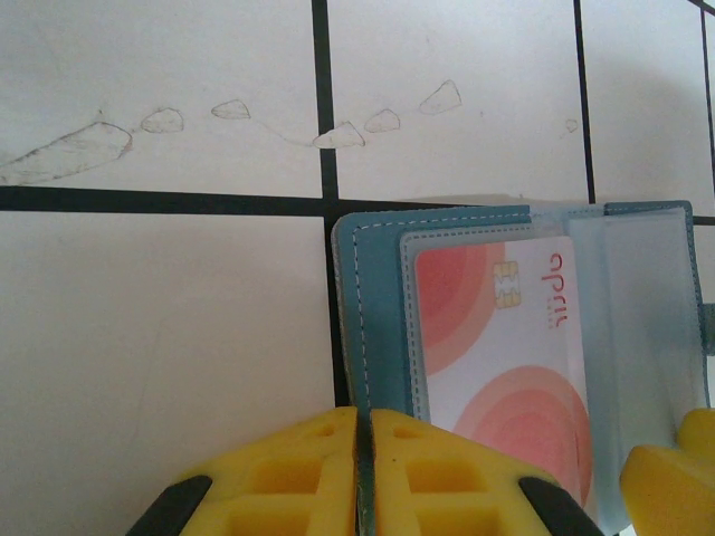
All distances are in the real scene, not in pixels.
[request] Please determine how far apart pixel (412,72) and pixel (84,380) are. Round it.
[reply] approx. 4 in
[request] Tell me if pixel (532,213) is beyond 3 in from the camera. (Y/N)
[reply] Y
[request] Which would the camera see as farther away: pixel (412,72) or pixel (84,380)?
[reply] pixel (412,72)
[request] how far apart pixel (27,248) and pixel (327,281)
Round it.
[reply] approx. 2 in
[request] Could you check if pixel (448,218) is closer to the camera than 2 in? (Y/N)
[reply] N
